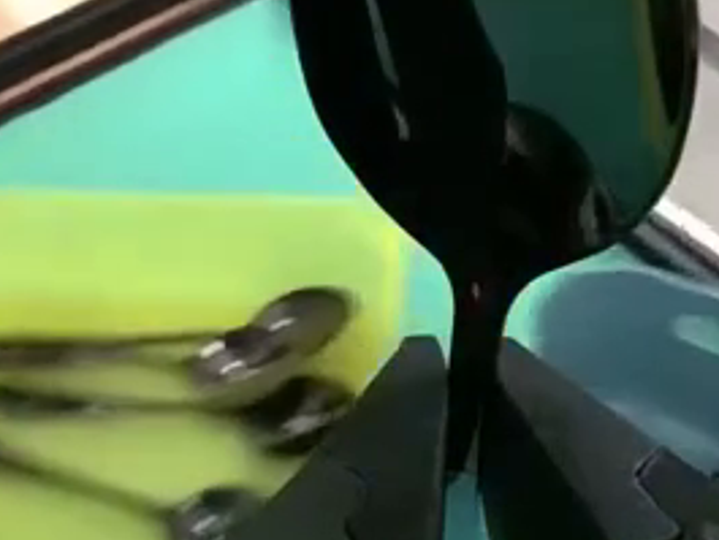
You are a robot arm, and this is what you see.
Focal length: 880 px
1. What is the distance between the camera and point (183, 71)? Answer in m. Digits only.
0.523
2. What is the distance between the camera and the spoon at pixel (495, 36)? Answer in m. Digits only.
0.081
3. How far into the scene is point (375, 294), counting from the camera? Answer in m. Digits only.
0.387
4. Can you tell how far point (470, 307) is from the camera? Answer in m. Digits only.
0.095
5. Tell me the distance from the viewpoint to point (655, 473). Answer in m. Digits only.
0.071
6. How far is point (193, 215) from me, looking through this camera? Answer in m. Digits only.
0.386
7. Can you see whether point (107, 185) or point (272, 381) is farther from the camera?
point (107, 185)
